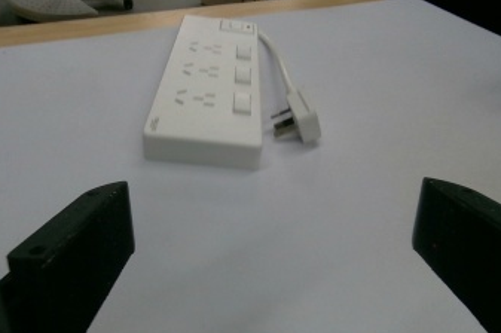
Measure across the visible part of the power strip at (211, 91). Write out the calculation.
Physical span ~ 8.3 cm
Endpoints: (159, 86), (259, 96)
Span in pixels = sqrt((259 - 159)**2 + (96 - 86)**2) = 100 px
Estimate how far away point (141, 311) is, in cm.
16.7
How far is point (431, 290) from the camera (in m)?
0.195
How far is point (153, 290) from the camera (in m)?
0.176
